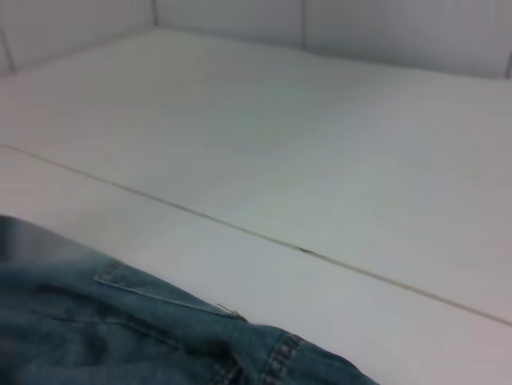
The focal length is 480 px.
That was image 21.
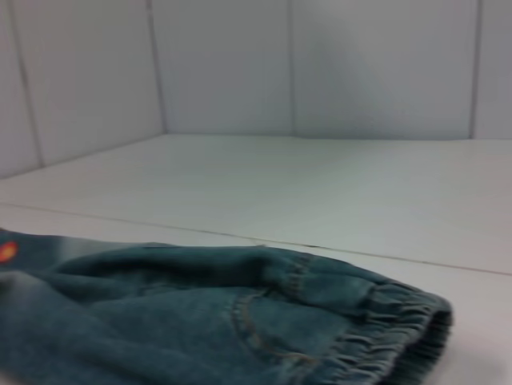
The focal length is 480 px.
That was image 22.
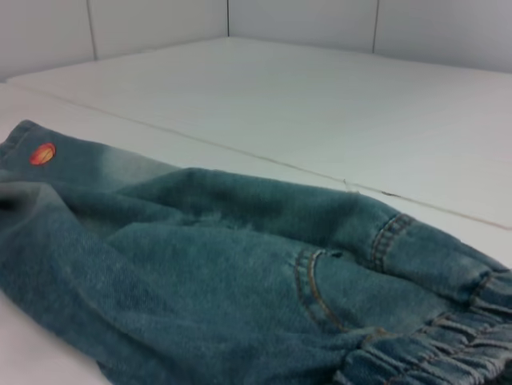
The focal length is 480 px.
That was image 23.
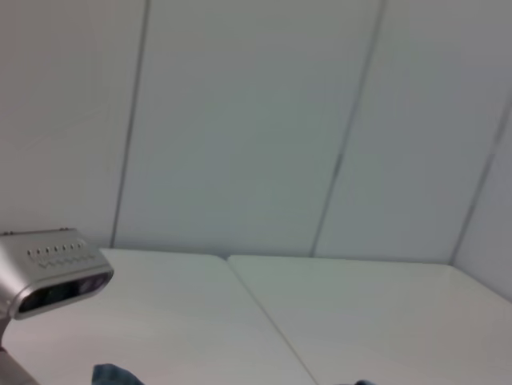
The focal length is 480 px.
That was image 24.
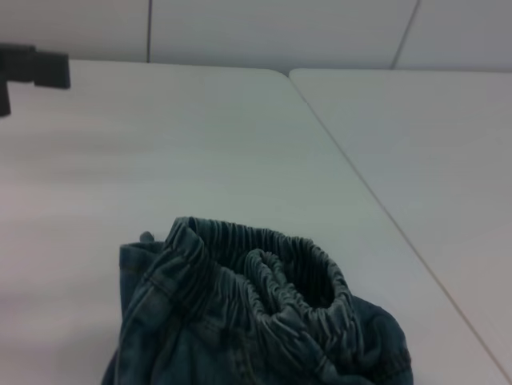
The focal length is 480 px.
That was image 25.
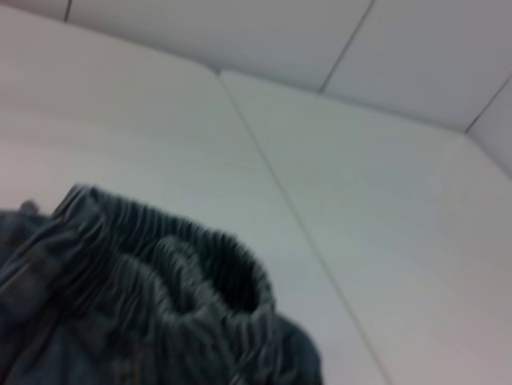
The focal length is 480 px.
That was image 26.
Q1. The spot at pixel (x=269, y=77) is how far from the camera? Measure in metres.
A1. I'd estimate 0.67 m.

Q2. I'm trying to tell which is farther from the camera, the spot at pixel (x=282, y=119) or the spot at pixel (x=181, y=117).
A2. the spot at pixel (x=282, y=119)

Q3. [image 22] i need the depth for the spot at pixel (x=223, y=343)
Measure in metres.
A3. The spot at pixel (x=223, y=343) sits about 0.32 m away.

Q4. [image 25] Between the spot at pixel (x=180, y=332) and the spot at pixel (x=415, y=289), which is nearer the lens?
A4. Going with the spot at pixel (x=180, y=332).

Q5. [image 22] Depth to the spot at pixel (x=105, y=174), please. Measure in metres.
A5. That's 0.89 m.

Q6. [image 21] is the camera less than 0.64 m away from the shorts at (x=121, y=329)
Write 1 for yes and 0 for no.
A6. 1

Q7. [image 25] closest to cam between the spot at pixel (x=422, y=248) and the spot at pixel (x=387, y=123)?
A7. It's the spot at pixel (x=422, y=248).

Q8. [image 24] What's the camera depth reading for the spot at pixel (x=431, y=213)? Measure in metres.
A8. I'd say 0.96 m.

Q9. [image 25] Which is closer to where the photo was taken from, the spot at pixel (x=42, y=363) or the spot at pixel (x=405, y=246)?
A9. The spot at pixel (x=42, y=363) is closest.

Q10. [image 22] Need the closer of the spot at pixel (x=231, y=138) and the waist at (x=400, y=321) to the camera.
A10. The waist at (x=400, y=321) is closer to the camera.

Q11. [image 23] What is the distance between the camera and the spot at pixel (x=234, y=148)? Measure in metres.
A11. The camera is 0.51 m from the spot at pixel (x=234, y=148).

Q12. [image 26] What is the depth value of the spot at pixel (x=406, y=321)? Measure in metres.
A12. Estimated at 0.41 m.

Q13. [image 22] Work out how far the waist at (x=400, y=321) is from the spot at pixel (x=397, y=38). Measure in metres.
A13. roughly 0.73 m

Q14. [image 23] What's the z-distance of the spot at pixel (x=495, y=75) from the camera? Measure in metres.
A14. It's about 0.84 m away.

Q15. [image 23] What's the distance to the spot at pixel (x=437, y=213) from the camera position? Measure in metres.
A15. 0.38 m.

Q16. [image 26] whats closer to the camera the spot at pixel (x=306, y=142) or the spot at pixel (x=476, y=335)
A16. Closer: the spot at pixel (x=476, y=335)

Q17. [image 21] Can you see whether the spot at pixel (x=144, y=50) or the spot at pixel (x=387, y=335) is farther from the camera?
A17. The spot at pixel (x=144, y=50) sits farther back.

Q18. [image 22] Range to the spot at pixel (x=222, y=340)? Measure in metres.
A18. It's about 0.32 m away.

